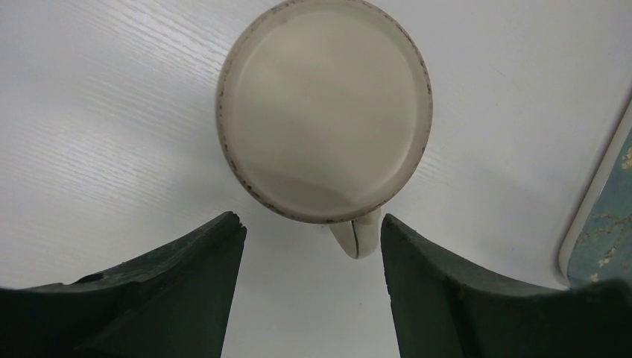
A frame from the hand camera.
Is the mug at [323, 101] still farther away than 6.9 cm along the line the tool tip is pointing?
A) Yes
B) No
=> B
